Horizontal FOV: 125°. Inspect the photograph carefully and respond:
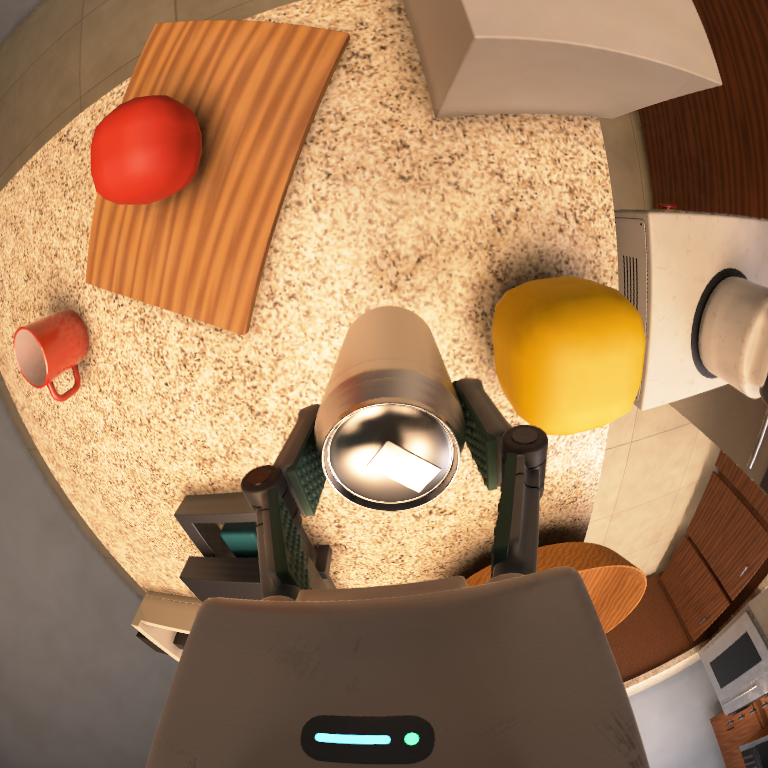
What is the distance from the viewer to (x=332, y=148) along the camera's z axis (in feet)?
0.99

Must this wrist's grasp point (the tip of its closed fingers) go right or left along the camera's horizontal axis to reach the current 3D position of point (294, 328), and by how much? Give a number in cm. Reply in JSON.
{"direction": "left", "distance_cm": 10.5}

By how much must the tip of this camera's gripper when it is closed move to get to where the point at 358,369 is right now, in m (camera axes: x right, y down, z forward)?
(-0.013, -0.024, -0.029)

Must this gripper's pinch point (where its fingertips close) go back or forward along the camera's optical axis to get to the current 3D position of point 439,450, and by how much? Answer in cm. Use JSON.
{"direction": "back", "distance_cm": 3.5}

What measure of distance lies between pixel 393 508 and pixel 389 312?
11.2 centimetres

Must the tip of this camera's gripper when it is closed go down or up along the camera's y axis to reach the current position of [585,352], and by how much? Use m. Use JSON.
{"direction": "up", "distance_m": 0.043}

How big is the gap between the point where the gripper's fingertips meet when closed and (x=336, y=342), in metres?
0.25

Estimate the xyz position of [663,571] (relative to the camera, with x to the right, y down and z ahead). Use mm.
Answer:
(2585, 1734, 2196)

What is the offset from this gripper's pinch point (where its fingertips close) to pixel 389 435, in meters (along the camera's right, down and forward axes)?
(-0.002, -0.001, -0.037)

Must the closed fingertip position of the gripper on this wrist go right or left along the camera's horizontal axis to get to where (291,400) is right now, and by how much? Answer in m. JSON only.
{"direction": "left", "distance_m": 0.119}

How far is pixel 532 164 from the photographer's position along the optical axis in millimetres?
304

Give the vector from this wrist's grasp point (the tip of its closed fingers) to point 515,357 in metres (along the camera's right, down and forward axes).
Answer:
(0.106, -0.041, 0.124)

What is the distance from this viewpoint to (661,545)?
2.06 m

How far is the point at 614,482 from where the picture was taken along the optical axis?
67.54 inches

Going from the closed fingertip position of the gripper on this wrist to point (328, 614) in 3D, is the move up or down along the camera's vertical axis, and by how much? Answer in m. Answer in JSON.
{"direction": "down", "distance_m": 0.022}

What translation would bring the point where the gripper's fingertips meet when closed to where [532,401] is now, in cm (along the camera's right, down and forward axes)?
(12.1, -0.4, 12.1)

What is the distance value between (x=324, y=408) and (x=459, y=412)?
1.96 inches

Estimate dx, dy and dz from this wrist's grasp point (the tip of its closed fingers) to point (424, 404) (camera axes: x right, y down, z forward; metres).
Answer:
(0.009, -0.012, -0.042)

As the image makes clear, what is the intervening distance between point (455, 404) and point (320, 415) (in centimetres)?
5.0

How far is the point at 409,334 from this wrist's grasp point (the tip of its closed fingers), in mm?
43
